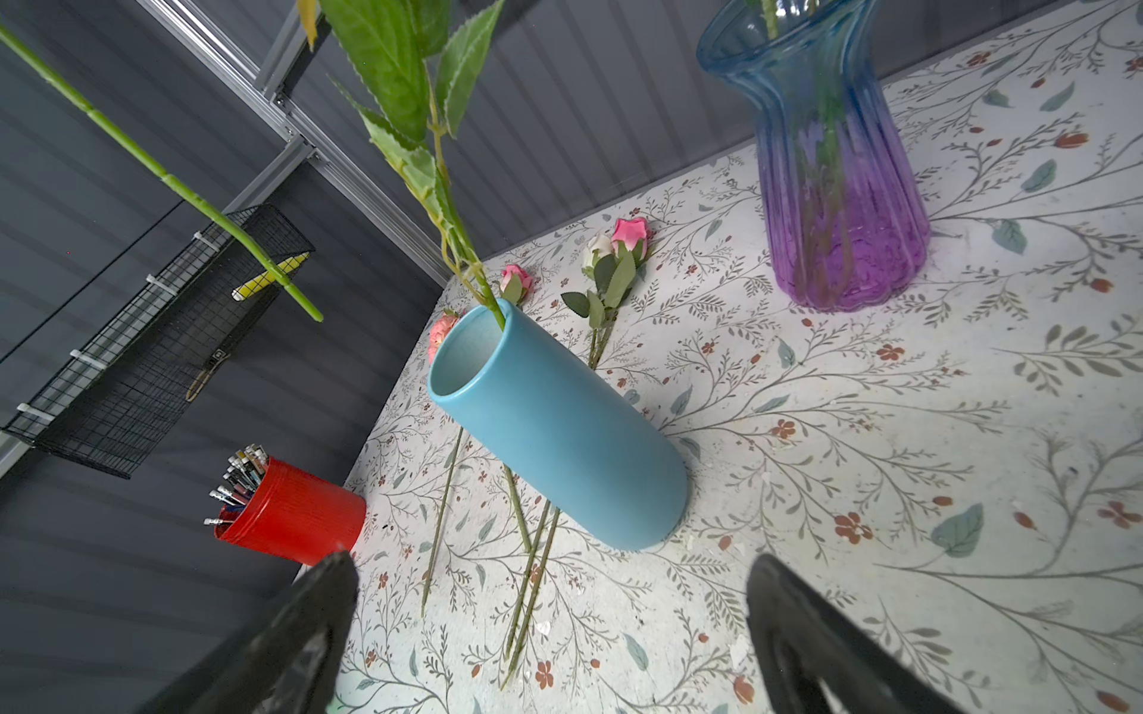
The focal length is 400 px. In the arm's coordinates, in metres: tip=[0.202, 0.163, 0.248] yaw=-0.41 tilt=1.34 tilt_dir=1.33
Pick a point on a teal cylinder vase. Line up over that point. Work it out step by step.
Teal cylinder vase: pixel (518, 390)
Where the gripper would land: (797, 708)
Gap right in the image: about -0.050 m
Gap up in the image: about 0.111 m
Image right, in the arm's axes = (cos(yaw), sin(yaw)) = (cos(-0.41), sin(-0.41)) = (0.917, -0.399)
Image up, in the arm's axes = (-sin(yaw), cos(yaw)) = (0.399, 0.917)
Move = gap right * image right + gap up * image up = -0.050 * (0.917, -0.399) + 0.111 * (0.399, 0.917) = (-0.002, 0.122) m
New position = tip + move = (0.202, 0.163) + (-0.002, 0.122) = (0.200, 0.285) m
Distance to move = sqrt((-0.002)^2 + 0.122^2) = 0.122 m
Lined up already (within 0.02 m)? 0.122 >= 0.02, so no
